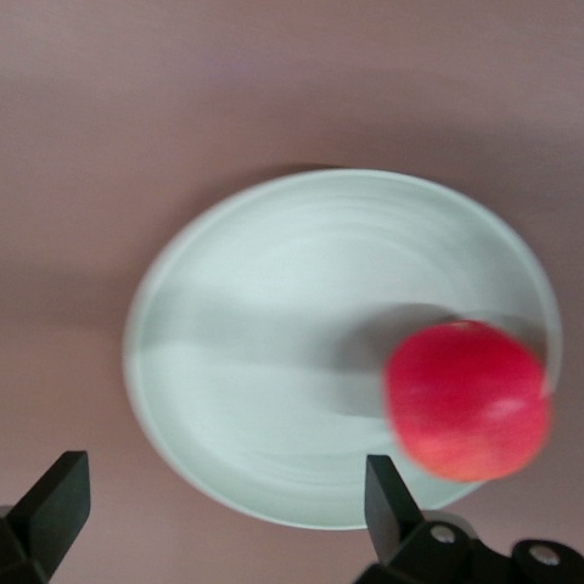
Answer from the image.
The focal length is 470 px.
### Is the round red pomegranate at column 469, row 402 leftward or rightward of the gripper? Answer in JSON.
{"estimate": "right"}

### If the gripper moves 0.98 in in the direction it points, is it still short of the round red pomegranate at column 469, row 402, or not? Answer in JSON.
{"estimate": true}

